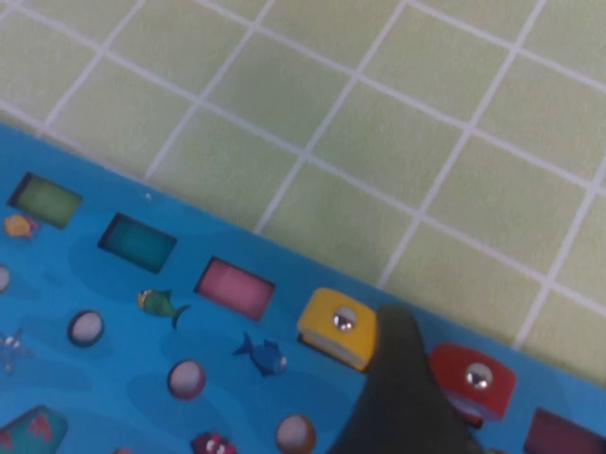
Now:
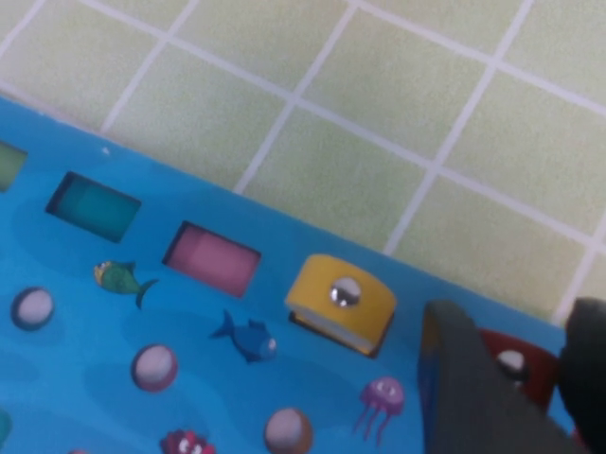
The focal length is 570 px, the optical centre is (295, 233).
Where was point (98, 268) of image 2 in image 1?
[141, 294]
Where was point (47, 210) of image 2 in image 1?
[99, 245]
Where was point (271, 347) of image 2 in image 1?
[282, 363]
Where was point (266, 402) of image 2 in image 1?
[278, 407]
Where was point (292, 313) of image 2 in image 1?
[300, 335]
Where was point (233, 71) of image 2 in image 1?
[253, 130]
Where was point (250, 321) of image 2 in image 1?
[265, 341]
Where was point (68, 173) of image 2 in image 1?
[116, 214]
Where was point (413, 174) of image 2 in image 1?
[401, 220]
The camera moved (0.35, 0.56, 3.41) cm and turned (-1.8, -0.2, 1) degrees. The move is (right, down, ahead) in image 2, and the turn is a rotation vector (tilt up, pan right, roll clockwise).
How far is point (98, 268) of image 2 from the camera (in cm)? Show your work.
In image 1: (141, 294)
Lens distortion: small
Corrected for the turn = (141, 294) rotated by (1.8, 0.2, -1) degrees = (145, 279)
Parallax in x = 145 − 98 = 47 px
Pixels from centre = 145 − 295 = -150 px
Depth = (focal length × move right − pixels from centre × move ahead) / parallax = (570 × 0.35 − (-150) × 3.41) / 47 = (199.5 − (-511.5)) / 47 = 711 / 47 = 15.1 cm
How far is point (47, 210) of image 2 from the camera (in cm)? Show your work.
In image 1: (99, 245)
Lens distortion: small
Corrected for the turn = (99, 245) rotated by (1.8, 0.2, -1) degrees = (101, 230)
Parallax in x = 101 − 47 = 54 px
Pixels from centre = 101 − 295 = -194 px
Depth = (focal length × move right − pixels from centre × move ahead) / parallax = (570 × 0.35 − (-194) × 3.41) / 54 = (199.5 − (-661.54)) / 54 = 861.04 / 54 = 15.9 cm
